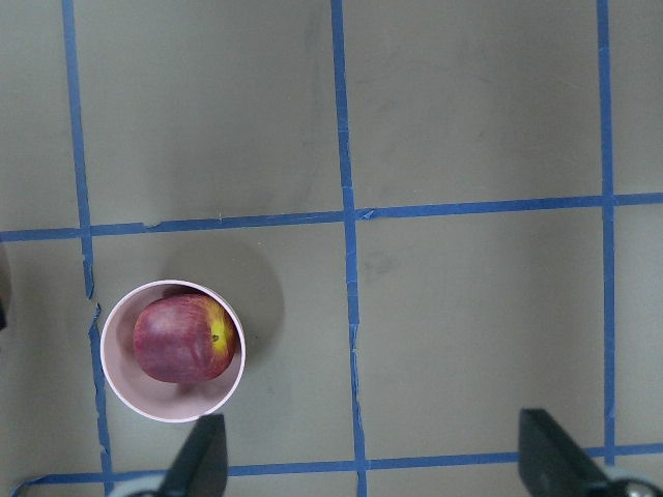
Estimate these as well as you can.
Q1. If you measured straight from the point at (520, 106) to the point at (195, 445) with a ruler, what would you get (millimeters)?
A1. 406

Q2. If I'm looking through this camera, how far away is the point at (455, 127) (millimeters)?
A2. 429

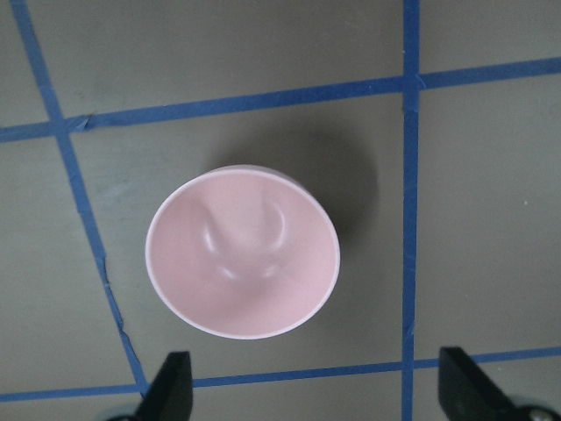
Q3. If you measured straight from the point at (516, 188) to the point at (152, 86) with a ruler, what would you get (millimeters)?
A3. 257

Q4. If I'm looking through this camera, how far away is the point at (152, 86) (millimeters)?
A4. 261

